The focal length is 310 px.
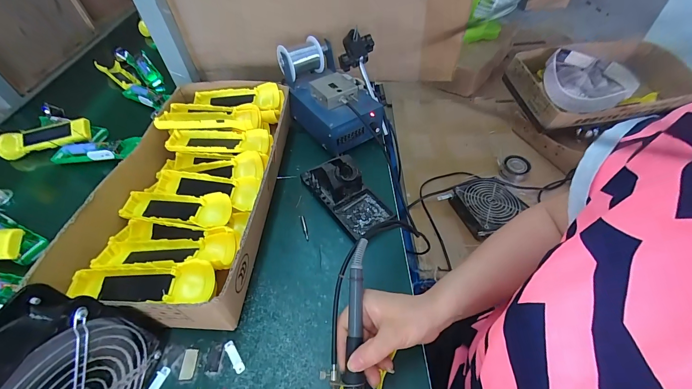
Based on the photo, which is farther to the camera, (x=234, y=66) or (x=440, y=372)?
(x=234, y=66)

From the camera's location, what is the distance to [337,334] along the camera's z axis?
0.305 m

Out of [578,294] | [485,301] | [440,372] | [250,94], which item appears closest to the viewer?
[578,294]

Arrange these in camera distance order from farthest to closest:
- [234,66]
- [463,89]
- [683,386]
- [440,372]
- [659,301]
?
1. [463,89]
2. [234,66]
3. [440,372]
4. [659,301]
5. [683,386]

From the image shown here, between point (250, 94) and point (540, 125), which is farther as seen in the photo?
point (540, 125)

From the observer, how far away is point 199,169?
489 millimetres

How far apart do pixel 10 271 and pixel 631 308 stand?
672mm

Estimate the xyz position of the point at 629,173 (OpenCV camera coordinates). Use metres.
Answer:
(0.231, -0.017, 0.249)

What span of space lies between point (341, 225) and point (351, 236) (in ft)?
0.077

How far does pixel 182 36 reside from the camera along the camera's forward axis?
2.089 feet

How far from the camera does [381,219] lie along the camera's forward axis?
17.98 inches

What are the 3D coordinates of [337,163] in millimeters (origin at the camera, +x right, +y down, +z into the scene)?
(-13, -46, 457)

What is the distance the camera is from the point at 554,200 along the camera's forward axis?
0.383m

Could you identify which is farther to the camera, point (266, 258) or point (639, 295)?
point (266, 258)

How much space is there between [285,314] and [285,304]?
1.2 centimetres

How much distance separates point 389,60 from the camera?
0.646 metres

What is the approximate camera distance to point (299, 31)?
671mm

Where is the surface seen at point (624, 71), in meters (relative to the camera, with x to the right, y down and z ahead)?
(0.709, -0.313, 0.776)

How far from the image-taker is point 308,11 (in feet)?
1.899

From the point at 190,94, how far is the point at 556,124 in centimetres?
82.6

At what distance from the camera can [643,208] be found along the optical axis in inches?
8.04

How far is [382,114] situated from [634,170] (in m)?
0.384

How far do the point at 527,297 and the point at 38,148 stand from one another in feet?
2.767
